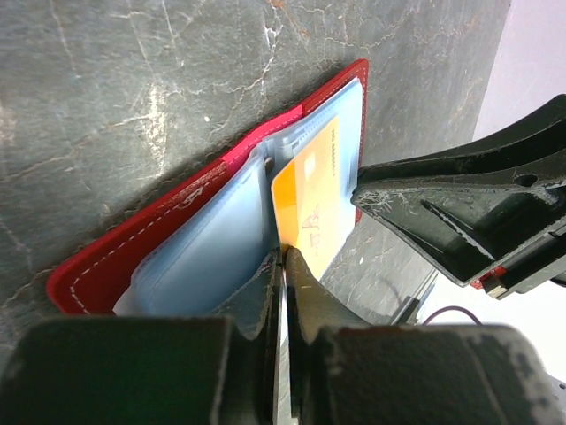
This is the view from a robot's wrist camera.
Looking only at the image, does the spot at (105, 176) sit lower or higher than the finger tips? Higher
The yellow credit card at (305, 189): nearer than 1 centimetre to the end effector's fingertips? Nope
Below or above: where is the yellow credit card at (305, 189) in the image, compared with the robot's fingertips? Above
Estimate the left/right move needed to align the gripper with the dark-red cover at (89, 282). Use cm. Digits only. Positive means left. 4.8
